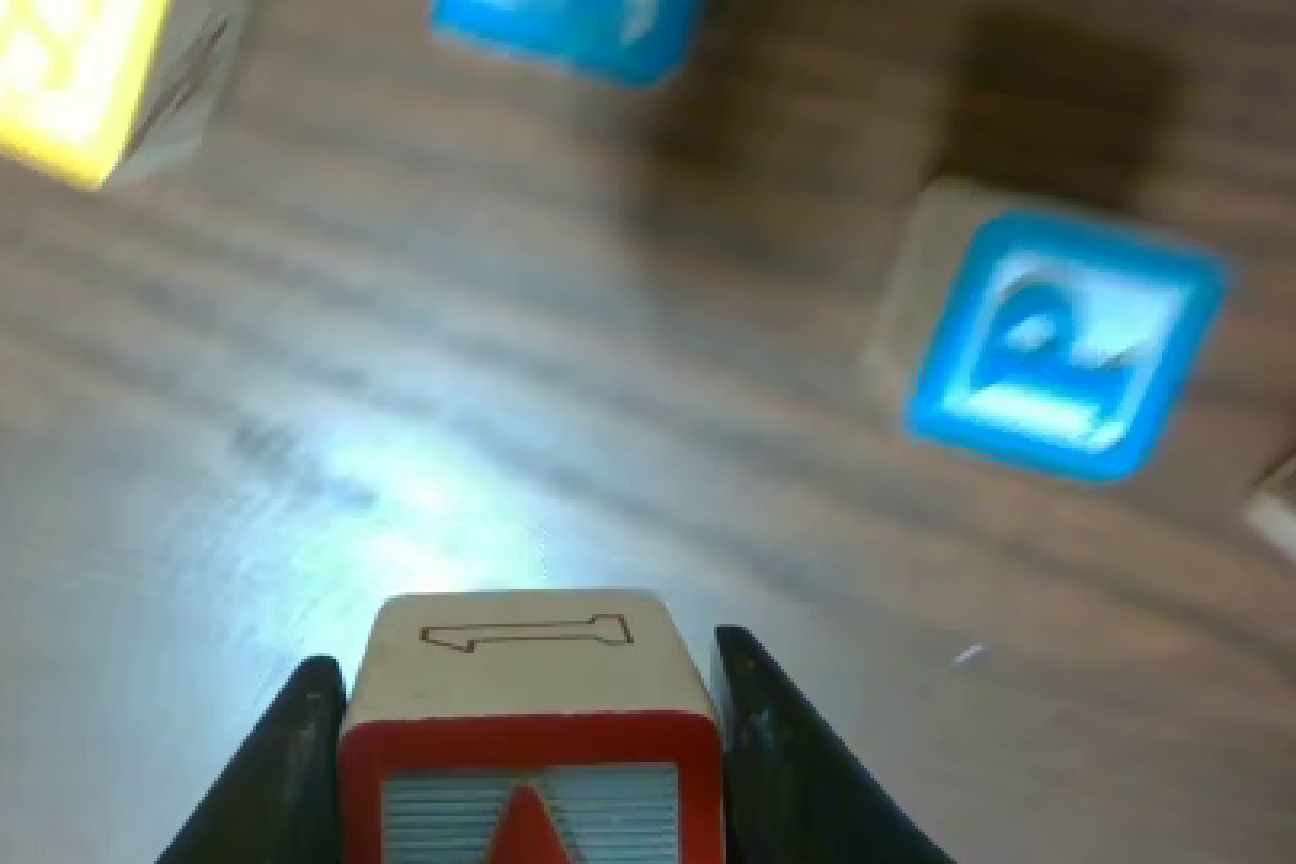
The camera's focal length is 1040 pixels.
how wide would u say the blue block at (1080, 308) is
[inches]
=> around 1.2 in
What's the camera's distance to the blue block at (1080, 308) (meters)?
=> around 0.126 m
